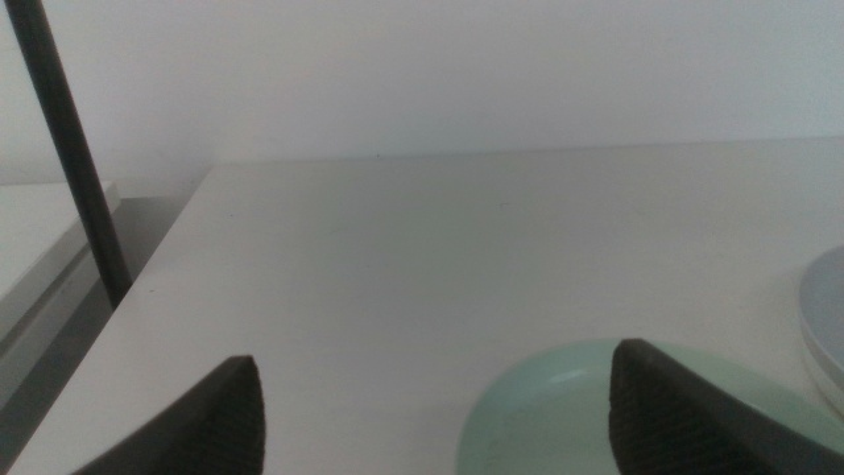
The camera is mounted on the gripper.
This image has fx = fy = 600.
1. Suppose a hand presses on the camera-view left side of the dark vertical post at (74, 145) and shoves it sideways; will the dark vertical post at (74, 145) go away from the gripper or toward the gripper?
toward the gripper
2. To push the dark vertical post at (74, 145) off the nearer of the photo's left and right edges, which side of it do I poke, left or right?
right
